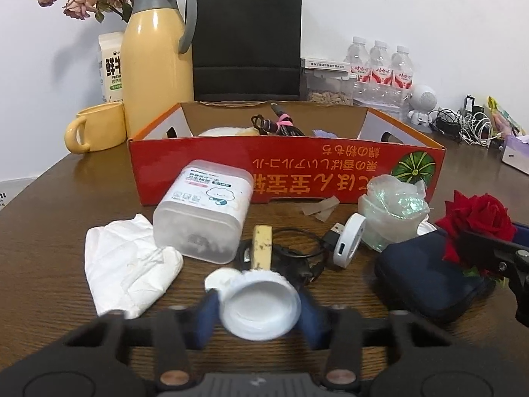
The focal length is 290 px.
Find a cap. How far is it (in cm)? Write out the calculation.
Pixel: (260, 310)
Edges: (258, 269), (262, 341)
Size in pixels = √((262 − 258)² + (341 − 269)²) = 72 px
Real size ≈ 3.7 cm
Depth = focal length × real size ÷ size in pixels = 290 × 3.7 ÷ 72 = 14.9 cm
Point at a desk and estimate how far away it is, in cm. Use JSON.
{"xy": [32, 218], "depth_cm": 26.2}
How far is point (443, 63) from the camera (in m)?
0.603
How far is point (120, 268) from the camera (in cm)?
18.2
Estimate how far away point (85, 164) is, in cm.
40.4
